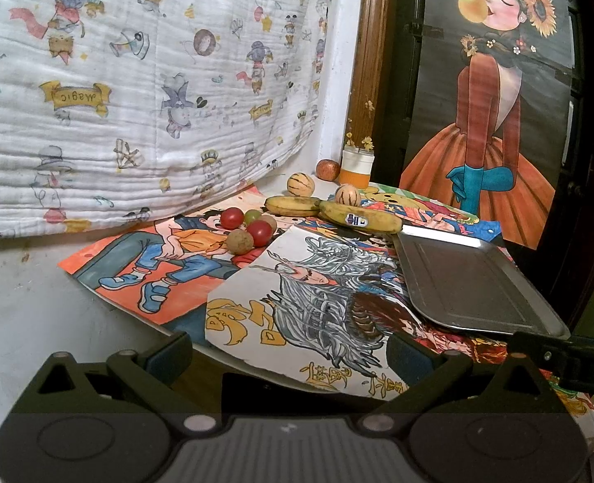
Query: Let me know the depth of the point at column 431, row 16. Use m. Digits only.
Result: 0.773
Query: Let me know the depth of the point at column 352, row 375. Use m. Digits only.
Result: 0.164
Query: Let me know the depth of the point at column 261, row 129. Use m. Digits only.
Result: 0.471
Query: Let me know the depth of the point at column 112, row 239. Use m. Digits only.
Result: 0.284
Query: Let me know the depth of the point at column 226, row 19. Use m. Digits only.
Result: 0.296
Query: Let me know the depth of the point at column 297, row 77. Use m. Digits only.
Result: 0.566
